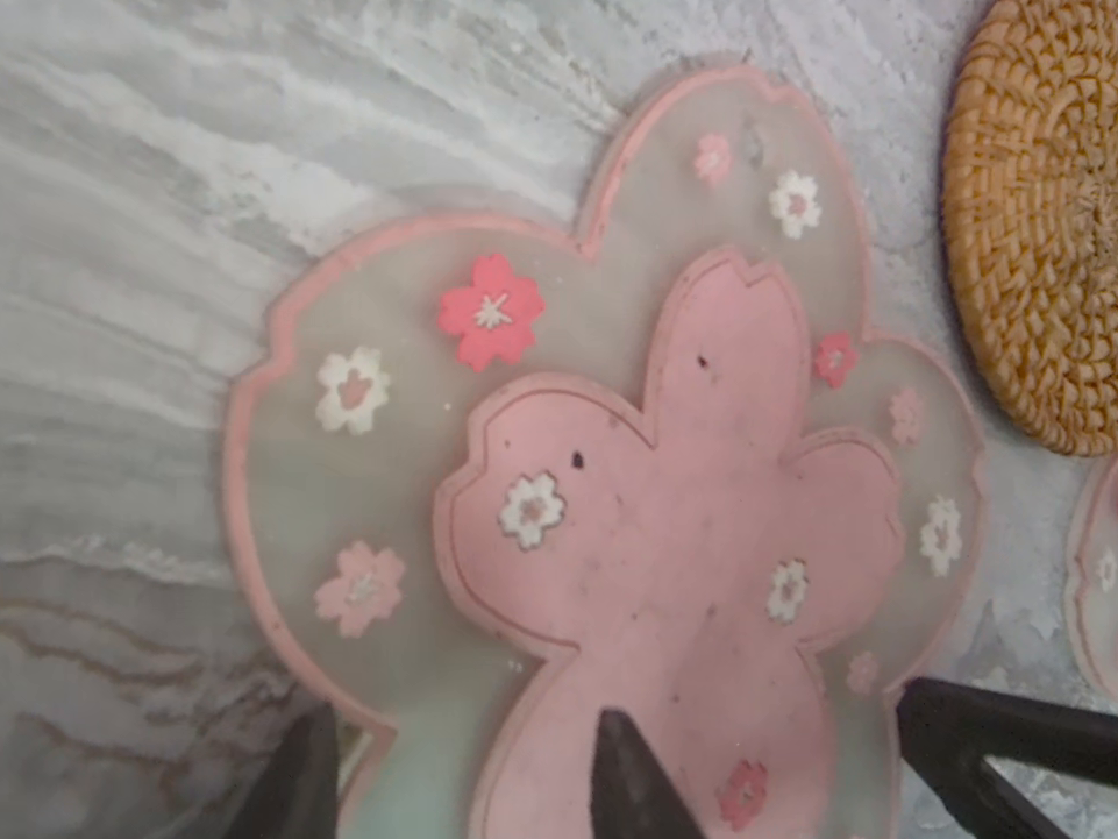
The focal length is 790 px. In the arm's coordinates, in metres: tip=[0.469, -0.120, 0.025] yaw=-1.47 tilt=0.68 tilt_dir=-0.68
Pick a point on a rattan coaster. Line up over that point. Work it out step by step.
Rattan coaster: pixel (1077, 201)
Going straight down, the gripper lands at: (432, 717)
Offset right in the image ≈ 0.162 m
Offset up in the image ≈ 0.072 m
Image right, in the arm's axes = (cos(yaw), sin(yaw)) = (cos(-1.47), sin(-1.47)) = (0.101, -0.995)
Image up, in the arm's axes = (-sin(yaw), cos(yaw)) = (0.995, 0.101)
Move = offset right × image right + offset up × image up = 0.162 × (0.101, -0.995) + 0.072 × (0.995, 0.101) = (0.088, -0.154) m
New position = tip + move = (0.469, -0.120) + (0.088, -0.154) = (0.557, -0.274) m
Length of the move = √(0.088² + (-0.154)²) = 0.177 m
Lined up before the move (within 0.02 m)? 0.177 ≥ 0.02, so no
